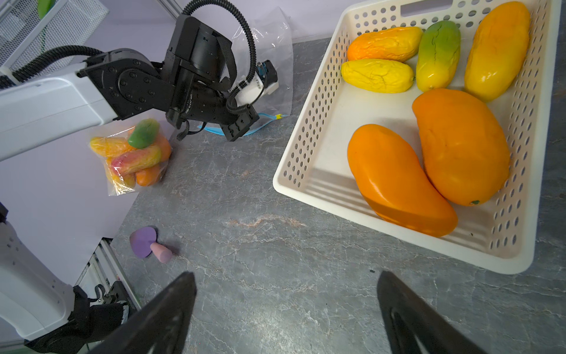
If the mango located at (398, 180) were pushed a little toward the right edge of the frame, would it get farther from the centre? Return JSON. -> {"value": "yes"}
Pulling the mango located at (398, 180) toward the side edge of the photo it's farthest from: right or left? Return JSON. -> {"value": "left"}
